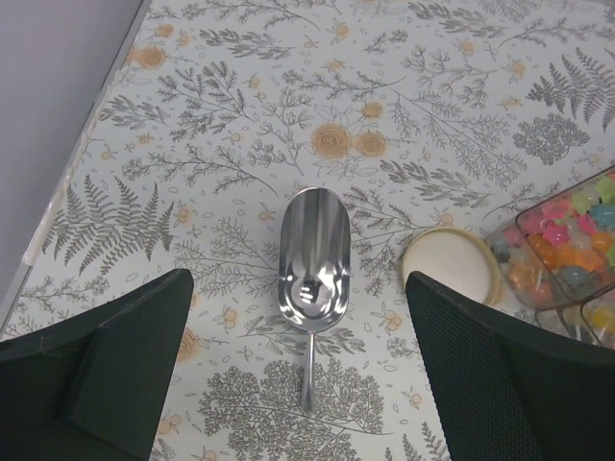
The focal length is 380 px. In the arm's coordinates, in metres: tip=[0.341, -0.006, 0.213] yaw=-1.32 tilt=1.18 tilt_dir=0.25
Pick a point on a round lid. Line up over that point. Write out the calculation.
Round lid: pixel (449, 254)
Going straight down, the gripper lands at: (297, 316)
Offset right in the picture ≈ 0.140 m
Offset up in the picture ≈ 0.058 m
Picture right, in the arm's axes = (cos(yaw), sin(yaw)) = (cos(-1.32), sin(-1.32)) = (0.248, -0.969)
Picture up, in the arm's axes = (-sin(yaw), cos(yaw)) = (0.969, 0.248)
Move = offset right · picture right + offset up · picture up = 0.140 · (0.248, -0.969) + 0.058 · (0.969, 0.248) = (0.091, -0.121) m
Goal = tip + move = (0.341, -0.006) + (0.091, -0.121) = (0.432, -0.127) m
Length of the move = √(0.091² + (-0.121)²) = 0.151 m
Lined up already (within 0.02 m)? 0.151 ≥ 0.02, so no
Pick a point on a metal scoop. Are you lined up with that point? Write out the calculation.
Metal scoop: pixel (314, 240)
Going straight down, the gripper lands at: (297, 316)
Offset right in the picture ≈ 0.013 m
Offset up in the picture ≈ 0.056 m
Picture right, in the arm's axes = (cos(yaw), sin(yaw)) = (cos(-1.32), sin(-1.32)) = (0.248, -0.969)
Picture up, in the arm's axes = (-sin(yaw), cos(yaw)) = (0.969, 0.248)
Move = offset right · picture right + offset up · picture up = 0.013 · (0.248, -0.969) + 0.056 · (0.969, 0.248) = (0.057, 0.001) m
Goal = tip + move = (0.341, -0.006) + (0.057, 0.001) = (0.398, -0.005) m
Length of the move = √(0.057² + 0.001²) = 0.057 m
Lined up (within 0.02 m)? 0.057 ≥ 0.02, so no
